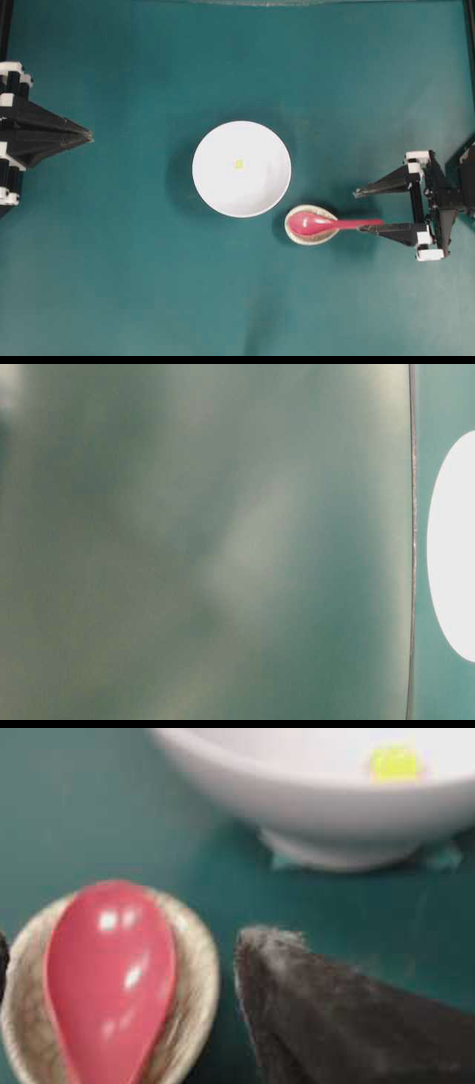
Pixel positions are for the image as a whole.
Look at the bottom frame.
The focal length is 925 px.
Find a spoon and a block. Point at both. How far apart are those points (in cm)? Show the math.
Spoon: at (110, 979), depth ~ 26.6 cm
Block: at (394, 762), depth ~ 33.7 cm
Gap in the image plane ~ 12.6 cm
Depth gap = 33.7 - 26.6 = 7.1 cm
Distance = sqrt(gap in the image plane**2 + depth gap**2) = sqrt(12.6**2 + 7.1**2) = 14.5 cm
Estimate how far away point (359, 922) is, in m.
0.311
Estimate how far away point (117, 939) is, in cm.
27.2
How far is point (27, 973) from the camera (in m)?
0.279
